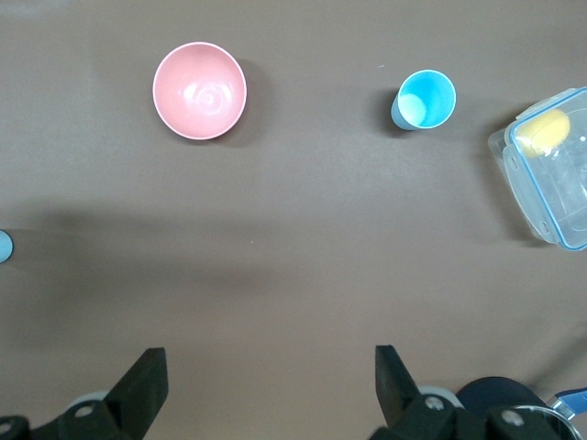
Operator: How far into the scene is pixel 399,329, counting from the camera? Roughly is fine.
Robot: I'd say 0.58 metres.
Operator: Where along the depth axis is pixel 199,375, counting from the camera? Roughly is fine.
Robot: 0.59 metres.
Operator: If I'm looking through this camera, how far away is pixel 566,290? Roughly is fine.
Robot: Roughly 0.56 metres.
Operator: Range to pixel 376,103? Roughly is fine.
Robot: Approximately 0.54 metres.
Operator: Work out how far pixel 488,201 is from pixel 375,344. Roughly is fine.
Robot: Around 0.29 metres.
Operator: What is the distance between the camera and pixel 488,201? Roughly is fine.
Robot: I'd say 0.55 metres.
